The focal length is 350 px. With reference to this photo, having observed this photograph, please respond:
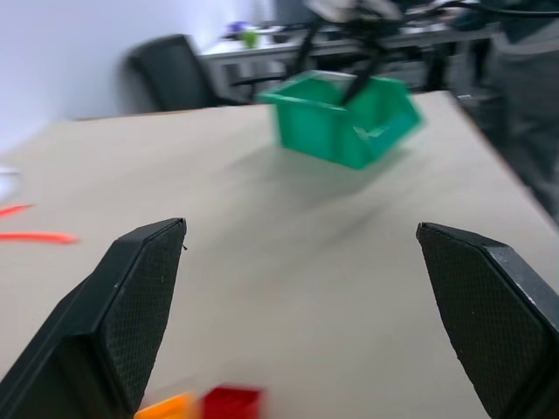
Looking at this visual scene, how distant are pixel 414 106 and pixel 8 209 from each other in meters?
0.627

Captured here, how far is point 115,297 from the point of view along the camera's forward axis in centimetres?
6.1

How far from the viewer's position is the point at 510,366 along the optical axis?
0.063 metres

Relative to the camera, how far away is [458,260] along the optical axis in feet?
0.269

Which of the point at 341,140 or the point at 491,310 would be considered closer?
the point at 491,310

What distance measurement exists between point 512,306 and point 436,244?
32 millimetres

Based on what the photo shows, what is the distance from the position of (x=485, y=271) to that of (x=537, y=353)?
18 millimetres

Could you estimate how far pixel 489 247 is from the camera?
75 mm

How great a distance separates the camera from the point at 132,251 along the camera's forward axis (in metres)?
0.072

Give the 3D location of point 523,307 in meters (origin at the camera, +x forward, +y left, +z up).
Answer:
(0.062, -0.044, -0.018)

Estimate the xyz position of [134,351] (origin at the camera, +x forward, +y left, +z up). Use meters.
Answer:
(0.066, 0.028, -0.027)

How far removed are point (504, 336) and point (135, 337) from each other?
0.233 feet

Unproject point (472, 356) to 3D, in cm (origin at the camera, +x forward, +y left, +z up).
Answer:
(7.3, -4.1, -3.2)

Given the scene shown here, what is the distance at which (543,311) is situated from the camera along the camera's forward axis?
2.33 inches

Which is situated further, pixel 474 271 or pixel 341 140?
pixel 341 140

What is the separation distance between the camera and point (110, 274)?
66mm

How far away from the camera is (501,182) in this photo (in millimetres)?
411

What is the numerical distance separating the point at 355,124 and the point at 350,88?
45mm

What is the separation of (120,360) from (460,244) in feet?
0.253

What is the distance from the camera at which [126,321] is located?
63mm
